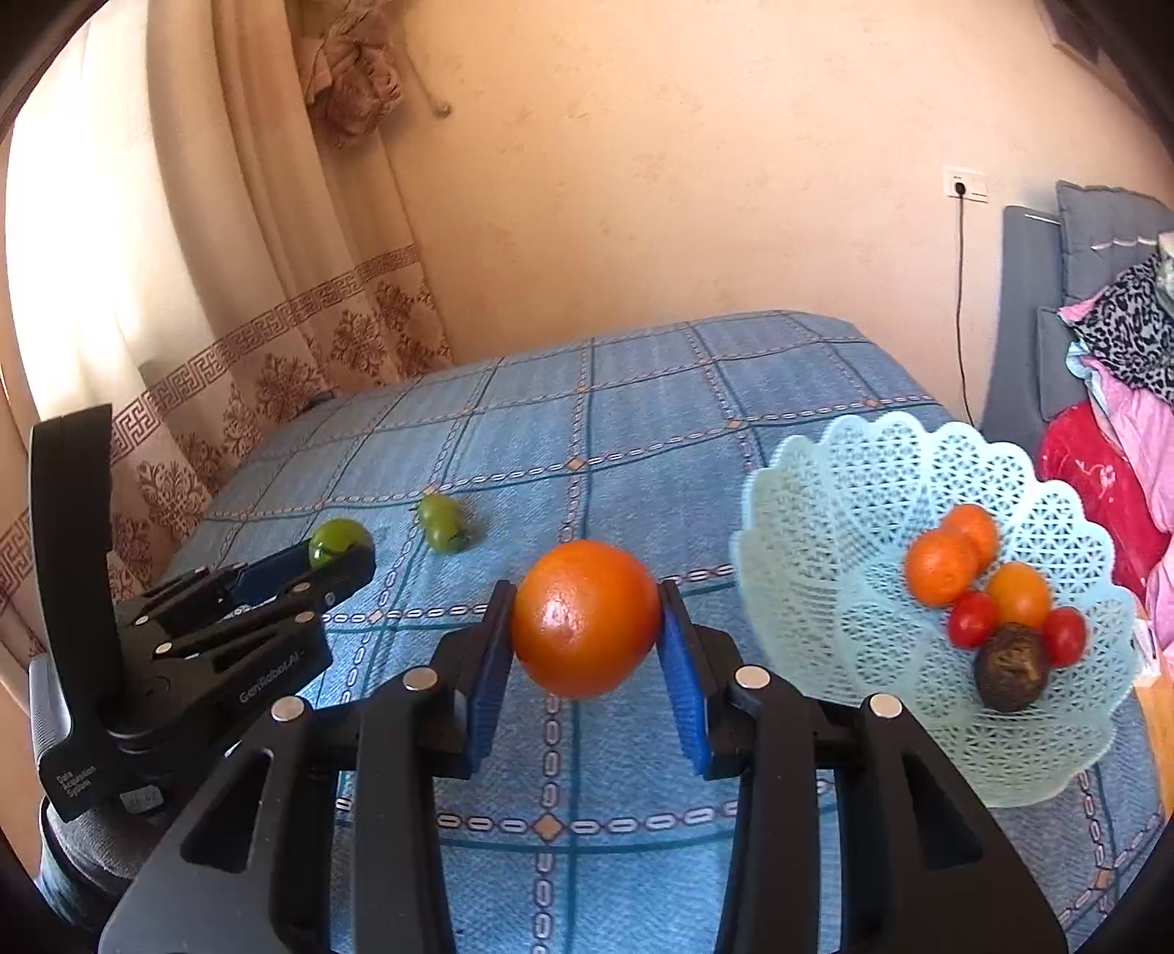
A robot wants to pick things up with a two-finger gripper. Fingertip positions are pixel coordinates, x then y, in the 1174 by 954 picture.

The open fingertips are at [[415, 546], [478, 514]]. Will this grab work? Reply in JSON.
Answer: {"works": true}

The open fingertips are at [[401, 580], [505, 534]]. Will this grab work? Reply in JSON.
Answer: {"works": false, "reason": "slips"}

